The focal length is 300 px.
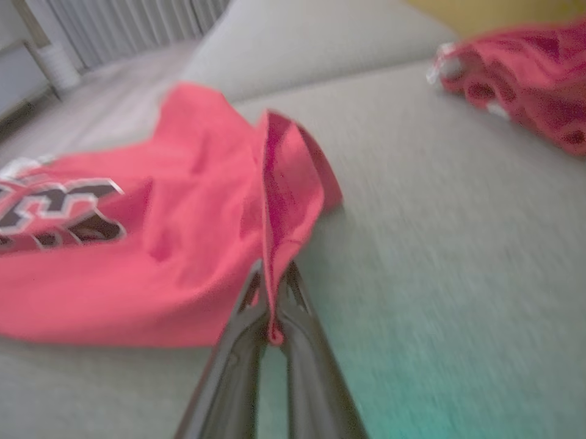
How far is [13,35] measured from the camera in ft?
7.776

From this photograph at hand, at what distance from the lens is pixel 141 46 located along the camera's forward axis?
3.324 m

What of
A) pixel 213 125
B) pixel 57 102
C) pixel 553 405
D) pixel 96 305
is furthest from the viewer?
pixel 57 102

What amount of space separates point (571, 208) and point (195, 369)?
18.9 centimetres

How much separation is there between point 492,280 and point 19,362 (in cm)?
23.0

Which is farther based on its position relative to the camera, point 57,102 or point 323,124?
point 57,102

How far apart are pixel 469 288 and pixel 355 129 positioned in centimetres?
14.6

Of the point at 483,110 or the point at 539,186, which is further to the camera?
the point at 483,110

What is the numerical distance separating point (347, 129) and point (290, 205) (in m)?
0.126

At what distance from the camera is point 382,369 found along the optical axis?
0.111m

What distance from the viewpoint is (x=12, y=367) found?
0.135 meters

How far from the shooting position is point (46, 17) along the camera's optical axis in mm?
2950

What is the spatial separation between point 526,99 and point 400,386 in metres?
0.172

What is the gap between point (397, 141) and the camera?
21.2cm

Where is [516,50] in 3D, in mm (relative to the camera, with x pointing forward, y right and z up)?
(184, 128, 97)

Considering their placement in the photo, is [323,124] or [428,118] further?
[323,124]

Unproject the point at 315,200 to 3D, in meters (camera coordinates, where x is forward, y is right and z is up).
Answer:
(0.136, 0.010, 0.008)

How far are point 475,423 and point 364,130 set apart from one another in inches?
7.42

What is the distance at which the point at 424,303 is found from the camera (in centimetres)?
12.6

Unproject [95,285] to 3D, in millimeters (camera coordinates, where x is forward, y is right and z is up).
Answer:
(144, -102, -34)

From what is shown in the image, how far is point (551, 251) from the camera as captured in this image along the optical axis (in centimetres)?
13.4

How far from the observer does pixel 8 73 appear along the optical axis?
2056mm

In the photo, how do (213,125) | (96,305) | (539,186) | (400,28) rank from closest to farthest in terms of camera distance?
(96,305), (539,186), (213,125), (400,28)
